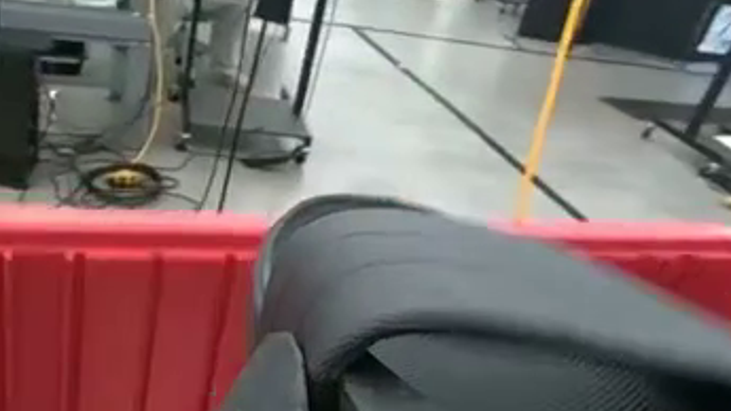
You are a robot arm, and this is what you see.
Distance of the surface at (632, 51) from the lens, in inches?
217.1 in

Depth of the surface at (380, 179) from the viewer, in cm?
283.6 cm

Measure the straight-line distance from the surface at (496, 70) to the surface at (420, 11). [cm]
127.1 cm

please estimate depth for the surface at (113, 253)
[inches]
10.6 in

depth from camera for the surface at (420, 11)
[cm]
567.9 cm

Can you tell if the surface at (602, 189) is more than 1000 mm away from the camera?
yes

